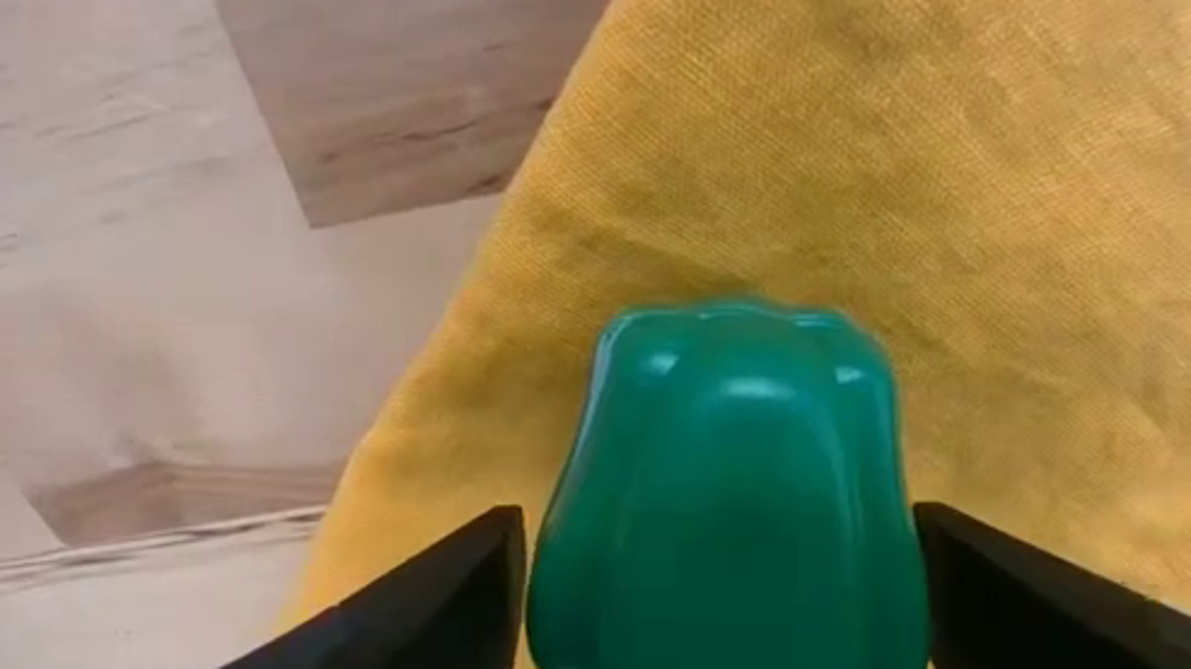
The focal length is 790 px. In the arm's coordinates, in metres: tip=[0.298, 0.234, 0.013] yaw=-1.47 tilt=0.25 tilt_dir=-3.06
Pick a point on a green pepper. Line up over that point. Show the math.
Green pepper: at (725, 559)
Spot straight below the gripper: (726, 538)
Gap right in the picture ~ -0.003 m
Gap up in the picture ~ 0.020 m (measured in the arm's xy plane; from this camera angle, the point appears below the landing spot)
Picture right, in the arm's axes = (cos(yaw), sin(yaw)) = (cos(-1.47), sin(-1.47)) = (0.101, -0.995)
Picture up, in the arm's axes = (-sin(yaw), cos(yaw)) = (0.995, 0.101)
Move = gap right * picture right + gap up * picture up = -0.003 * (0.101, -0.995) + 0.020 * (0.995, 0.101) = (0.020, 0.005) m
New position = tip + move = (0.298, 0.234) + (0.020, 0.005) = (0.318, 0.239) m
Distance to move = sqrt(0.020**2 + 0.005**2) = 0.021 m
Lined up before the move (within 0.02 m)? 0.021 >= 0.02, so no
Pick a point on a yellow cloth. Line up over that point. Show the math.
Yellow cloth: at (1073, 233)
Spot straight below the gripper: (726, 538)
Gap right in the picture ~ 0.039 m
Gap up in the picture ~ 0.042 m
Picture right, in the arm's axes = (cos(yaw), sin(yaw)) = (cos(-1.47), sin(-1.47)) = (0.101, -0.995)
Picture up, in the arm's axes = (-sin(yaw), cos(yaw)) = (0.995, 0.101)
Move = gap right * picture right + gap up * picture up = 0.039 * (0.101, -0.995) + 0.042 * (0.995, 0.101) = (0.046, -0.035) m
New position = tip + move = (0.298, 0.234) + (0.046, -0.035) = (0.344, 0.199) m
Distance to move = sqrt(0.046**2 + (-0.035)**2) = 0.058 m
Lined up before the move (within 0.02 m)? 0.058 >= 0.02, so no
